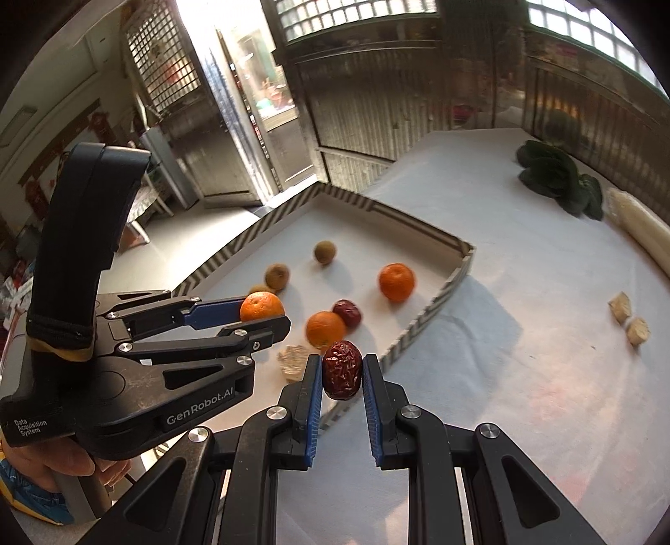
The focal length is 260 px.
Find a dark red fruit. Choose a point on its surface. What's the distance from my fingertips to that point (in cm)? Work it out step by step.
Where the fingertips would meet: at (339, 368), depth ≈ 12.9 cm
Dark red fruit: at (343, 360), depth ≈ 11.4 cm
Ahead = object depth - fingertip depth = 11.4 - 12.9 = -1.5 cm
Right of the fingertips ≈ 0.2 cm
Down from the fingertips ≈ -0.8 cm
Total distance = √(ahead² + right² + down²) = √((-1.5)² + 0.2² + (-0.8)²) = 1.7 cm
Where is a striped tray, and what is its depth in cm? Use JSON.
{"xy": [217, 267], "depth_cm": 29.1}
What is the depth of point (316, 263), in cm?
28.4
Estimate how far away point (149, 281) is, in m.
1.732
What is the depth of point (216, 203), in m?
2.072
